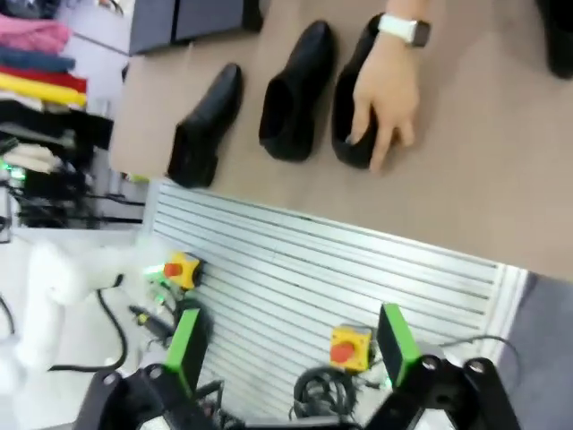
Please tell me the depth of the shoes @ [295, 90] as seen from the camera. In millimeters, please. around 471 mm
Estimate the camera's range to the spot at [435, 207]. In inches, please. around 17.8 in
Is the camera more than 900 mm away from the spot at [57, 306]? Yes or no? no
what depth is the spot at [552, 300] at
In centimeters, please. around 96.8 cm
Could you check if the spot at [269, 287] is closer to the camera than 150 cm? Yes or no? yes
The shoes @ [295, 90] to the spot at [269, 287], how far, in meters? around 0.462 m
